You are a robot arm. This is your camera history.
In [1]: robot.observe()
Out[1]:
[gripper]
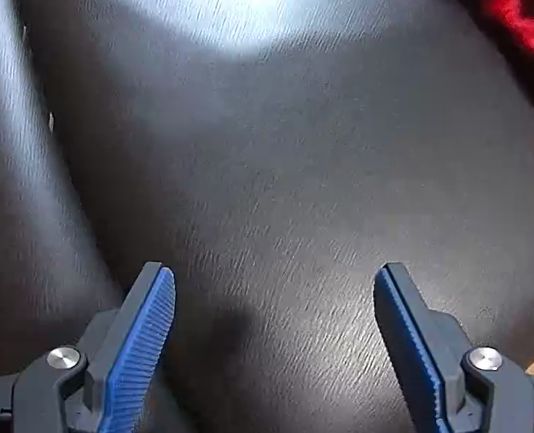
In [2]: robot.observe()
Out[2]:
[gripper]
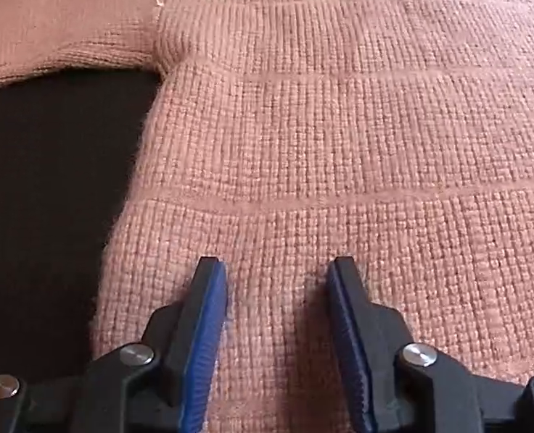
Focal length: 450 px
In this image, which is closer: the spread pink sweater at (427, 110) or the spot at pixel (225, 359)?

the spot at pixel (225, 359)

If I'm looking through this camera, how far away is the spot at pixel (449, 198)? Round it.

0.14 m

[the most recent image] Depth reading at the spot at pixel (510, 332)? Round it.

0.11 m

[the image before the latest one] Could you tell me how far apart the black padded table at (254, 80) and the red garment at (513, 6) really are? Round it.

0.21 m

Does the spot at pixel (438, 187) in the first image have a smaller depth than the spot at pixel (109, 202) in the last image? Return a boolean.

false

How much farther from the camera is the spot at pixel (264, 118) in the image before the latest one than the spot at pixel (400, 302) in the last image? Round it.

0.09 m

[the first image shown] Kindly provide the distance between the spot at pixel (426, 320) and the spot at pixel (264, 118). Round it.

0.14 m

